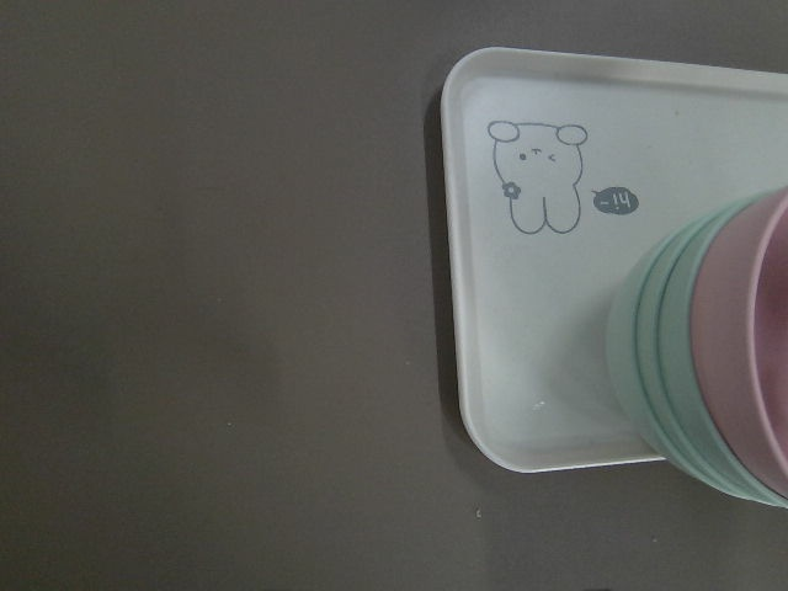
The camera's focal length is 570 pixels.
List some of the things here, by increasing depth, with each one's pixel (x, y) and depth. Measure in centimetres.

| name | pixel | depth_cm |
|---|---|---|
| pink bowl | [739, 313] | 19.7 |
| mint green bowl | [682, 395] | 22.4 |
| mint green bowl | [690, 458] | 23.4 |
| mint green bowl | [623, 371] | 26.4 |
| white rectangular tray | [562, 170] | 31.6 |

